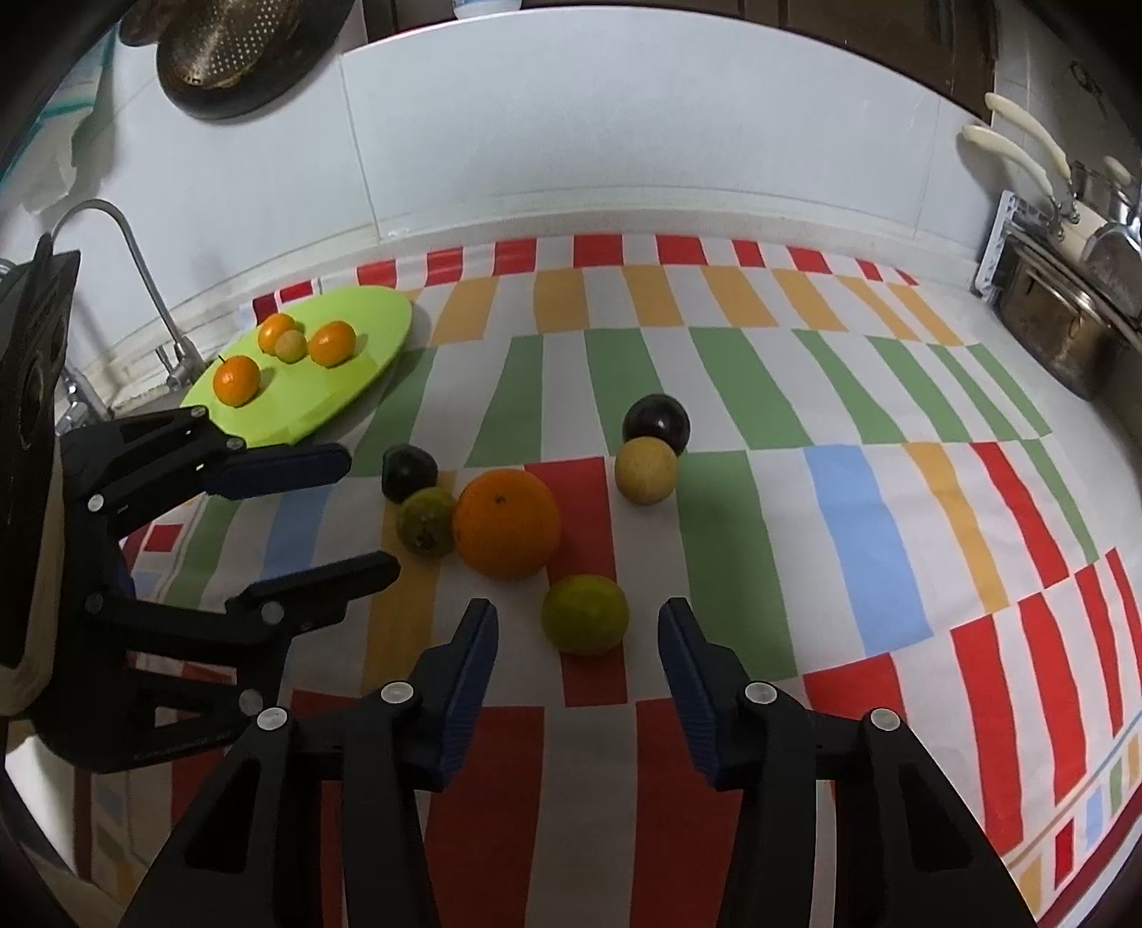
- Can you estimate how wide the orange at (505, 520) actually is in inches?
- 1.5 in
- Please report the distance between the lens and the smoother green fruit at (584, 610). In inches, please.
- 5.4 in
- Say the depth of the green plate. In inches, please.
- 9.9 in
